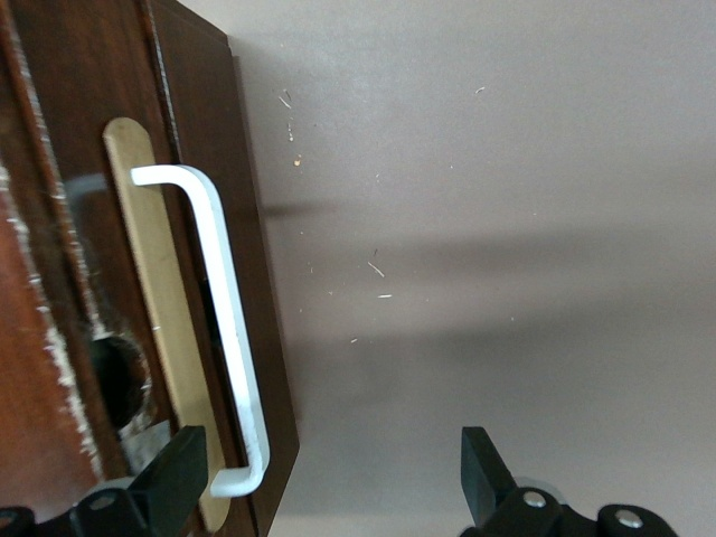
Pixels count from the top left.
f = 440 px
The separation between the fingertips and the handle located at 232,481 measures 3 inches.
